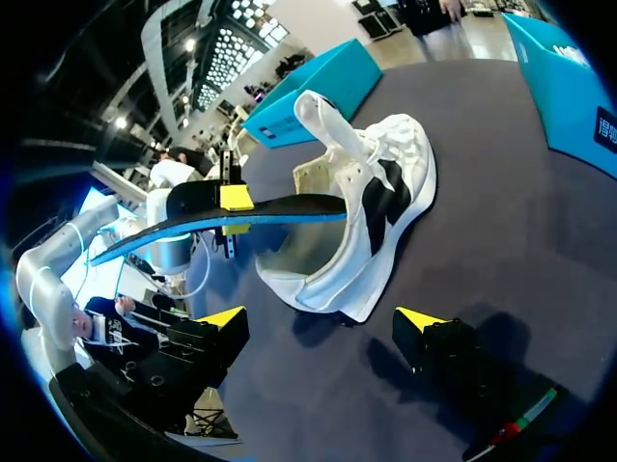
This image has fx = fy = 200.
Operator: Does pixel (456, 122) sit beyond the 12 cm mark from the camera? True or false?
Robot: true
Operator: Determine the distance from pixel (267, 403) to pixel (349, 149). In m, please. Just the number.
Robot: 0.360
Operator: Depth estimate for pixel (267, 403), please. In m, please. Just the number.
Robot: 0.227
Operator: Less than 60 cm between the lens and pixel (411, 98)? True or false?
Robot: true
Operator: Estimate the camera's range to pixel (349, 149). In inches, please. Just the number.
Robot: 6.6
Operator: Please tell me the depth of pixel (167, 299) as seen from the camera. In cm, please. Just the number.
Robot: 282.7
